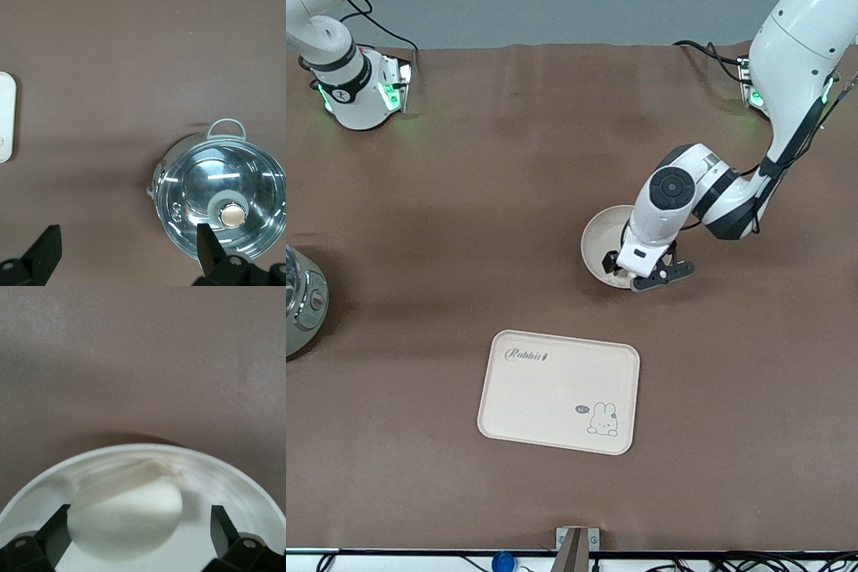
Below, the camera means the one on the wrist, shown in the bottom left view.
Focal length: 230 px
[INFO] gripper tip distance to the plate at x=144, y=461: 5 centimetres
